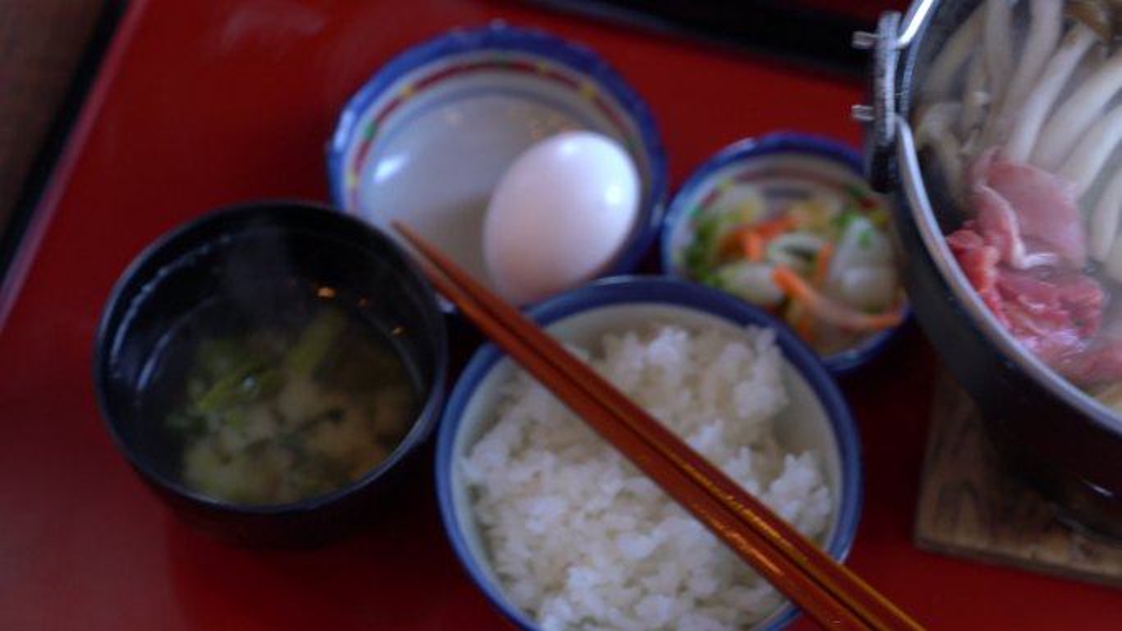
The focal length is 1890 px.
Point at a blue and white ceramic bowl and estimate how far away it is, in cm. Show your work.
Position in the image: (479, 133)
Edge pixels: (328, 153), (650, 113)
Span in the image = √((650 - 328)² + (153 - 113)²) = 324 px
Real span ≈ 10.8 cm
Distance = focal length · real span / span in the image = 1890 · 10.8 / 324 = 63.0 cm
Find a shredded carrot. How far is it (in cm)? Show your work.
Position in the image: (830, 305)
Edge pixels: (771, 276), (896, 325)
Span in the image = √((896 - 771)² + (325 - 276)²) = 134 px
Real span ≈ 4.2 cm
Distance = focal length · real span / span in the image = 1890 · 4.2 / 134 = 59.2 cm
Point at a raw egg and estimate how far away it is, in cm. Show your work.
Position in the image: (560, 215)
Edge pixels: (499, 292), (617, 143)
Span in the image = √((617 - 499)² + (292 - 143)²) = 190 px
Real span ≈ 5.9 cm
Distance = focal length · real span / span in the image = 1890 · 5.9 / 190 = 58.7 cm
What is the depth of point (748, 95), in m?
0.644
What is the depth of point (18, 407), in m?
0.575
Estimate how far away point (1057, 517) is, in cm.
54.1
